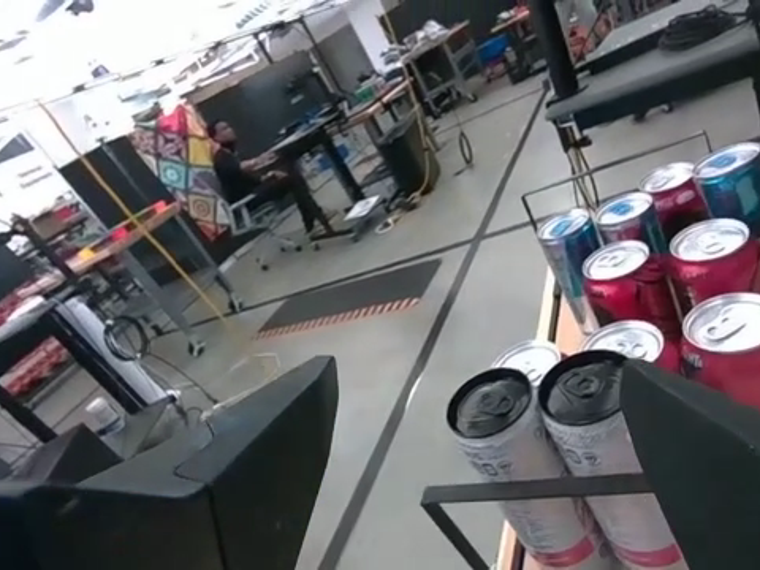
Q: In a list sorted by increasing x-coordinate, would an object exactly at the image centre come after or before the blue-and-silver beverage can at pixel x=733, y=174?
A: before
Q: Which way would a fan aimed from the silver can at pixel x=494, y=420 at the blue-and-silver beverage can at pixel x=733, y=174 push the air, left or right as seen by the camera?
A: right
